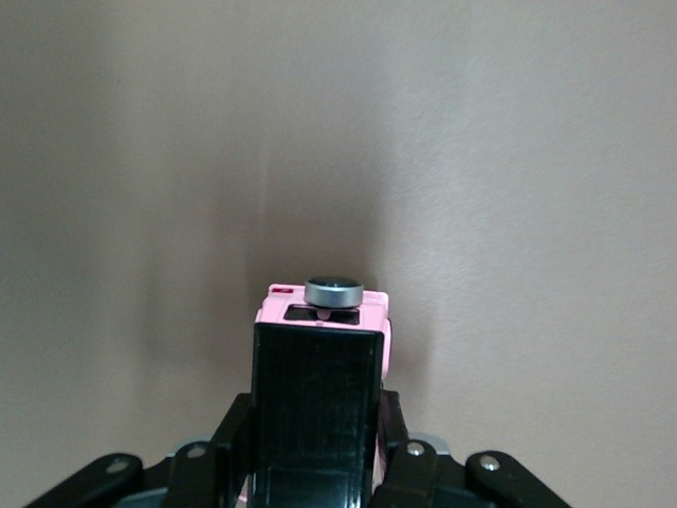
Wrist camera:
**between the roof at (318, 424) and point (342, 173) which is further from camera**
point (342, 173)

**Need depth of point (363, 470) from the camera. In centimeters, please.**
12.7 centimeters

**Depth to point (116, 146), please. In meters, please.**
0.174 meters

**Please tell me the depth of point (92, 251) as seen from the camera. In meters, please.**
0.180 meters

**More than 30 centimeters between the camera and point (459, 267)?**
nope

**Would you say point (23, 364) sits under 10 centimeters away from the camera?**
nope

